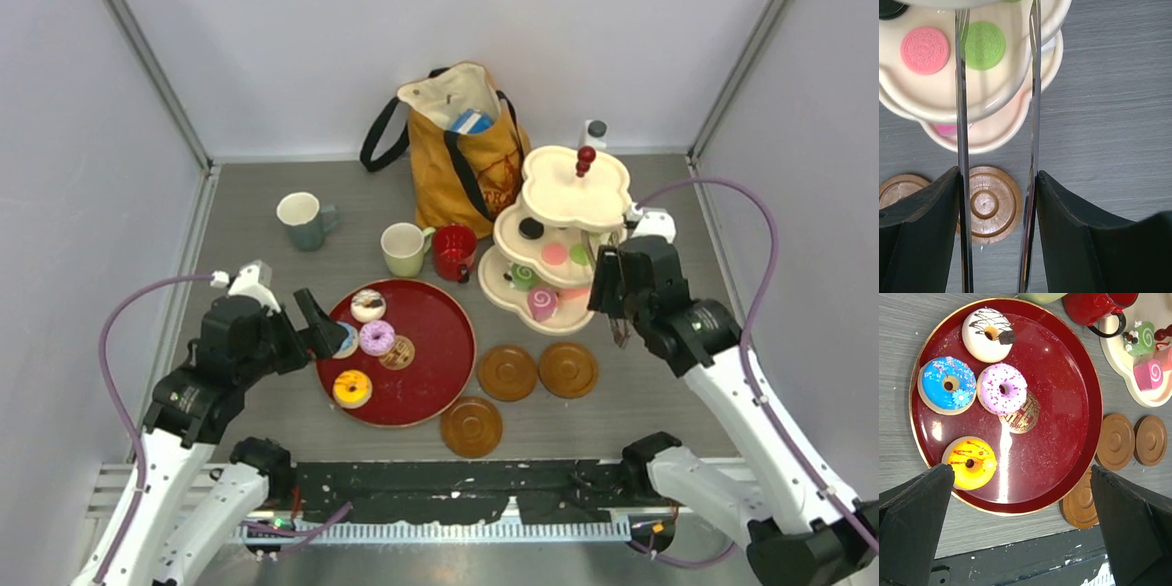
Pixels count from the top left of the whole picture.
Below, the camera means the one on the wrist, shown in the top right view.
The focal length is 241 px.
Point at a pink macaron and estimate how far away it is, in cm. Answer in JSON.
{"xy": [925, 49], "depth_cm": 21.8}
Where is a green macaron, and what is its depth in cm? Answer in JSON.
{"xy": [985, 45], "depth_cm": 21.6}
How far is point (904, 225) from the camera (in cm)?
6.3
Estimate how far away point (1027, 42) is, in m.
0.215
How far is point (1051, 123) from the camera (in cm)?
34.9
